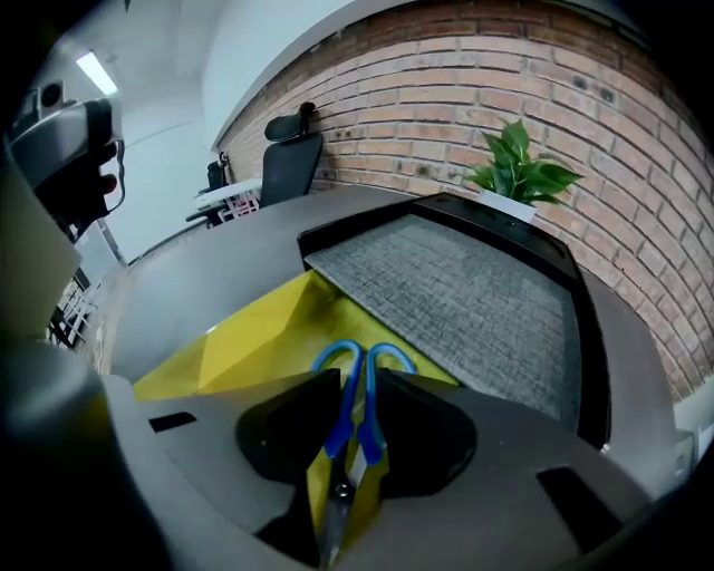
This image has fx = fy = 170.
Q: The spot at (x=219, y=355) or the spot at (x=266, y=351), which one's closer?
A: That would be the spot at (x=219, y=355).
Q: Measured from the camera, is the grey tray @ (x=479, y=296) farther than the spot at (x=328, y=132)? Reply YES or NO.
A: NO.
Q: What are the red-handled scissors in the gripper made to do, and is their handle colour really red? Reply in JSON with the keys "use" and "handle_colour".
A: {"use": "cutting", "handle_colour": "blue, not red"}
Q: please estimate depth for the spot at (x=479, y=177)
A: I'd estimate 21.8 cm.
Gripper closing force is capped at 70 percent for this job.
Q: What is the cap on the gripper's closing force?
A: The closing force is capped at 70 percent.
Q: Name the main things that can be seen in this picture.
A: Scissors, gripper, yellow object, black-rimmed tray, plant, table, office chair, wall
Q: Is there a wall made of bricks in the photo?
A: Yes, a brick wall runs behind the table.
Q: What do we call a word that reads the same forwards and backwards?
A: A palindrome
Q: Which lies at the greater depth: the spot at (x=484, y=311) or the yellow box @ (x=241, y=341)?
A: The yellow box @ (x=241, y=341) is further away.
